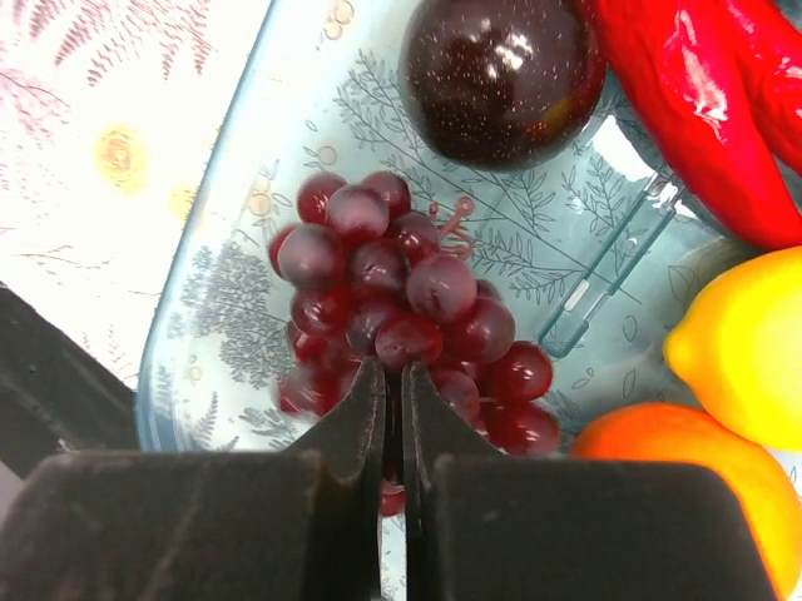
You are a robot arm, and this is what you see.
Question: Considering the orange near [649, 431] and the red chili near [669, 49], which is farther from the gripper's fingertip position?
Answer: The red chili.

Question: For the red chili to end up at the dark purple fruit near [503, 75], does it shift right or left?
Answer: Left.

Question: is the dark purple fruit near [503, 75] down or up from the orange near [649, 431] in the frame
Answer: Up.

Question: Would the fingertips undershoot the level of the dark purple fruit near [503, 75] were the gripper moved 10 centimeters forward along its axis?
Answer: No.

